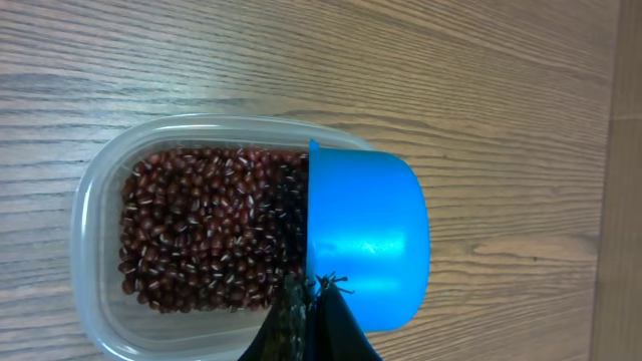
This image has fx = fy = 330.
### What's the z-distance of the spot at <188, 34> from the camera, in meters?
It's roughly 0.207 m from the lens.

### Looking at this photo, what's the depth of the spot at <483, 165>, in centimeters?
33.4 cm or so.

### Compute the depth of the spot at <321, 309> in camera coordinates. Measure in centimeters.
Somewhere near 7.5 cm.

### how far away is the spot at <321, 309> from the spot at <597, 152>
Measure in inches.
Roughly 20.4 in in a straight line.

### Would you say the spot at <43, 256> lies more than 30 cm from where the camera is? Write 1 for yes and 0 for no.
0

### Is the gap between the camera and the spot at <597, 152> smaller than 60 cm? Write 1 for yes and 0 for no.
1

